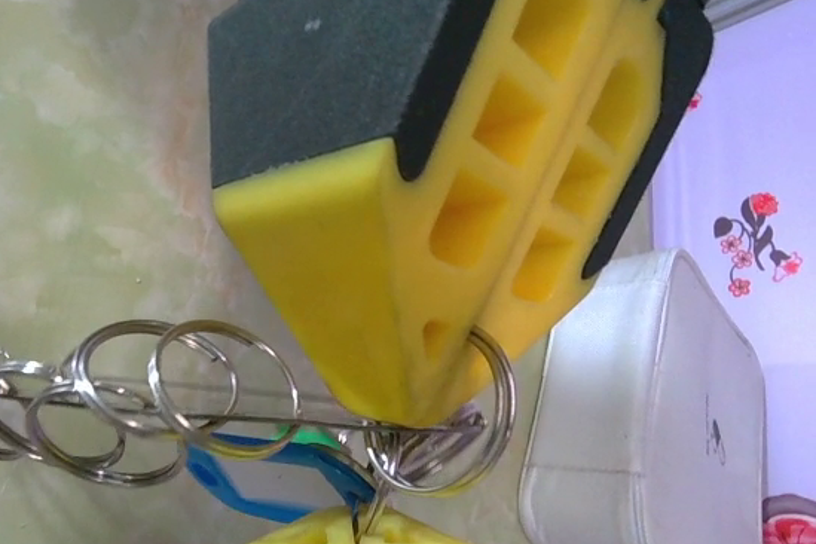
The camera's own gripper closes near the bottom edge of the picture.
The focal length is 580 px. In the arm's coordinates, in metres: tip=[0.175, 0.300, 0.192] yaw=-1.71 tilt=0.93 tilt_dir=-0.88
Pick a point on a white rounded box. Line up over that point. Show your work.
White rounded box: at (642, 489)
Spot straight below the gripper: (44, 477)
Offset right in the picture ≈ 0.333 m
Offset up in the picture ≈ -0.027 m
Picture right, in the arm's axes = (cos(yaw), sin(yaw)) = (cos(-1.71), sin(-1.71)) = (-0.139, -0.990)
Picture up, in the arm's axes = (-sin(yaw), cos(yaw)) = (0.990, -0.139)
Move = offset right * picture right + offset up * picture up = 0.333 * (-0.139, -0.990) + (-0.027) * (0.990, -0.139) = (-0.073, -0.326) m
New position = tip + move = (0.175, 0.300) + (-0.073, -0.326) = (0.102, -0.026) m
Length of the move = sqrt((-0.073)^2 + (-0.326)^2) = 0.334 m
Already lined up (within 0.02 m)? 0.334 >= 0.02, so no
